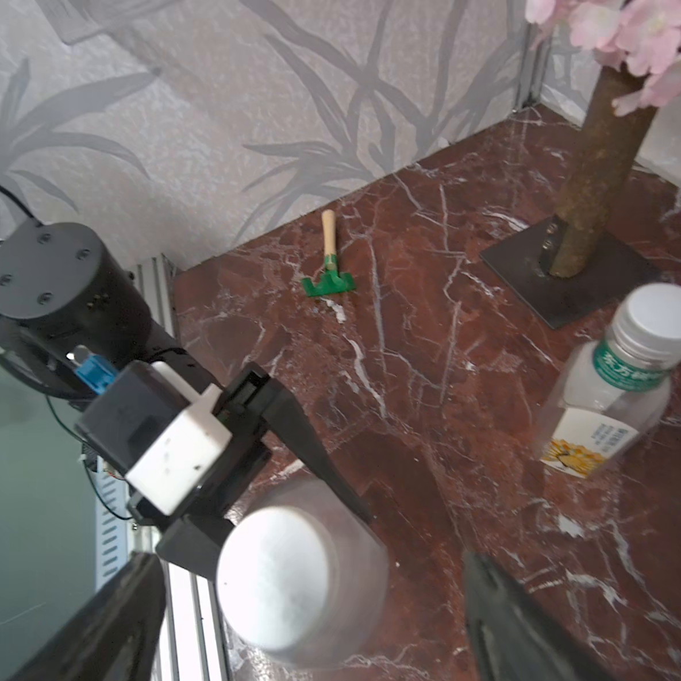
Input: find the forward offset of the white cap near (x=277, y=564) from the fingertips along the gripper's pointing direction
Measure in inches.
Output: approx. 0.8 inches
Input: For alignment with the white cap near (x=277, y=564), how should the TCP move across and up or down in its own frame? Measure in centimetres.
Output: left by 1.1 centimetres / down by 2.6 centimetres
